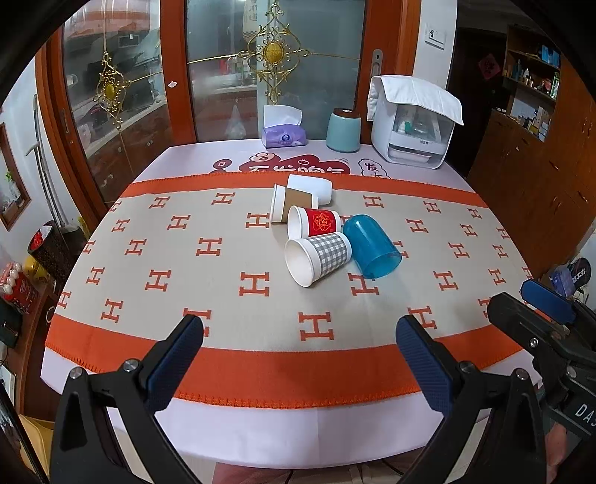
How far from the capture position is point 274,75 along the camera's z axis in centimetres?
60.6

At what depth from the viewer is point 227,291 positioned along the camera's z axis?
13.39 inches

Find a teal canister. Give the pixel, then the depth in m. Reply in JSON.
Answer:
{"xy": [342, 129], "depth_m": 0.635}

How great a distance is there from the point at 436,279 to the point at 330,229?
22.1 centimetres

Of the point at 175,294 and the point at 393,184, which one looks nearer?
the point at 175,294

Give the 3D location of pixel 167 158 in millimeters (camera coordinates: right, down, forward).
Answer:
(-454, -332, 664)

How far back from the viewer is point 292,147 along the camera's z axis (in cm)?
70.0

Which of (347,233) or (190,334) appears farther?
(347,233)

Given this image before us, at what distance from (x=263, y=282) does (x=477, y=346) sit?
0.384m

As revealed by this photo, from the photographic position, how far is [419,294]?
0.347 meters

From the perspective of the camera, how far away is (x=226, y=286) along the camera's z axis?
34.5 cm

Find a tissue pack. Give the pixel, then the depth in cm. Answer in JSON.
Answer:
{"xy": [282, 131], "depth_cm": 66.6}

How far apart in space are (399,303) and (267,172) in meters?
0.454

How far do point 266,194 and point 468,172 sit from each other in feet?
8.025

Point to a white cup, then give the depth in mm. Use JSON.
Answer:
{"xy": [311, 188], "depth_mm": 446}

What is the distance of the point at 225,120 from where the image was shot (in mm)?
720

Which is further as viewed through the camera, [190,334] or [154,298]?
[154,298]

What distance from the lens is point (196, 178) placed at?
1.830 ft

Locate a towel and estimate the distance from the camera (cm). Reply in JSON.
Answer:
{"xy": [417, 95], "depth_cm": 47.7}

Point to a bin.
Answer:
(47,248)

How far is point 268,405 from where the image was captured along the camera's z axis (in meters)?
0.233

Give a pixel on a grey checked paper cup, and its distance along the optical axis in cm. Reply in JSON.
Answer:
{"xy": [321, 256], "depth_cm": 31.8}

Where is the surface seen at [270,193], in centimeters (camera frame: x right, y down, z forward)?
(-6.0, -13.5, 51.2)
